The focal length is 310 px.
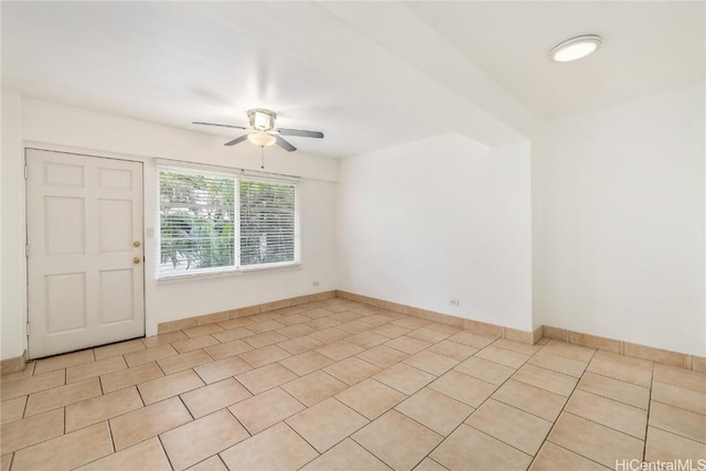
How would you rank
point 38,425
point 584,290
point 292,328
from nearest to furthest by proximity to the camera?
1. point 38,425
2. point 584,290
3. point 292,328

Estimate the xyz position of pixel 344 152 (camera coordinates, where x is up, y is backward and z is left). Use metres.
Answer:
(1.39, -5.12, 0.14)

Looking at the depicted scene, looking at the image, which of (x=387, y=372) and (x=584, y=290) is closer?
(x=387, y=372)

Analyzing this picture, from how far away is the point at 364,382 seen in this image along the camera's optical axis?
2.59 meters

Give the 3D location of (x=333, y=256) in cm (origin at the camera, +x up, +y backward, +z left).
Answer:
(-39, -575, 36)

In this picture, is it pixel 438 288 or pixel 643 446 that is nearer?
pixel 643 446

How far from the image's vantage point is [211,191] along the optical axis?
4.24 m

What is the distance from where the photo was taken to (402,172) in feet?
15.2

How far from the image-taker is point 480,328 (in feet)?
12.5

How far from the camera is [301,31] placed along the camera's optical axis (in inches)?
60.6

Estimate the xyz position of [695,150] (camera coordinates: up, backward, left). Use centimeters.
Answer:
(76, -273, -306)

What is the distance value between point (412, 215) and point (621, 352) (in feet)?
9.11

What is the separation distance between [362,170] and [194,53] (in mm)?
3332

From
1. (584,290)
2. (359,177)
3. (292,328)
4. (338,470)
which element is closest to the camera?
(338,470)

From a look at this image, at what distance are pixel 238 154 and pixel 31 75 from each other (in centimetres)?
209

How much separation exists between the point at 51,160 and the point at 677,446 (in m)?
5.57

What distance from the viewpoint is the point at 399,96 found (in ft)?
7.54

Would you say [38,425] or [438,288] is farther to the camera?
[438,288]

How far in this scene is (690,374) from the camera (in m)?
2.67

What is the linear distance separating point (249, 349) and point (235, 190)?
2.30 metres

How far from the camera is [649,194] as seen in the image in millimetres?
2945

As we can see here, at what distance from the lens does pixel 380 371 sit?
2.80m

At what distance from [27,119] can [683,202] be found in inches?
243
